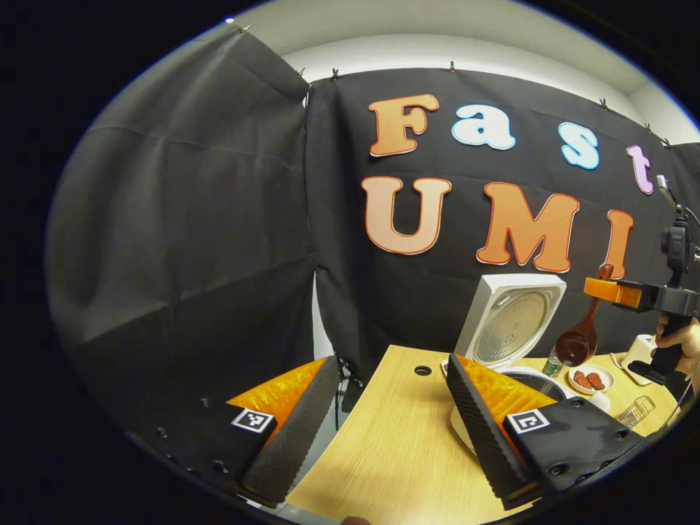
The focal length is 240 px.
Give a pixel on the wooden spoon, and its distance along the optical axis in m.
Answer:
(578, 337), 0.223 m

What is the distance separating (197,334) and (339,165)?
84.2cm

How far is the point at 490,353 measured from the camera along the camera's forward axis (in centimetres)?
37.5

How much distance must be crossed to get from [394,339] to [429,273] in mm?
391

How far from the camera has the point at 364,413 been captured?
0.461m

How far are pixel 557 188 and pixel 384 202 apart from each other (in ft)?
2.122

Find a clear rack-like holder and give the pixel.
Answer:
[634, 412]

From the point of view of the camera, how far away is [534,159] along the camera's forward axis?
54.1 centimetres

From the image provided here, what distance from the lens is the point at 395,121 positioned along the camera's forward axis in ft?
2.400

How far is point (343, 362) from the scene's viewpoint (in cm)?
112.8

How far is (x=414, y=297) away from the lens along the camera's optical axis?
33.96 inches

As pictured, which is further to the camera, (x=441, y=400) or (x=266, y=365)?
(x=266, y=365)

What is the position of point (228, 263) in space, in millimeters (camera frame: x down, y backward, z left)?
(2, -577, 333)

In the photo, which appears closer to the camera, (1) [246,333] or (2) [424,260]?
(1) [246,333]

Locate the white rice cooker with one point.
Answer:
(510, 321)

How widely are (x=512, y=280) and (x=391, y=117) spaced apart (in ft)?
2.644

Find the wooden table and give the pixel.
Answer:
(390, 445)

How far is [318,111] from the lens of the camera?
85.0 centimetres

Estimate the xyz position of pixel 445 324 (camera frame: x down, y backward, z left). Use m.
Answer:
(0.271, -0.809, -0.360)

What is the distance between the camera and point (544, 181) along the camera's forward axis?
541 mm

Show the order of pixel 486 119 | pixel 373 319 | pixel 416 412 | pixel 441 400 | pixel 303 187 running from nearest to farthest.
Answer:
pixel 416 412, pixel 441 400, pixel 486 119, pixel 303 187, pixel 373 319
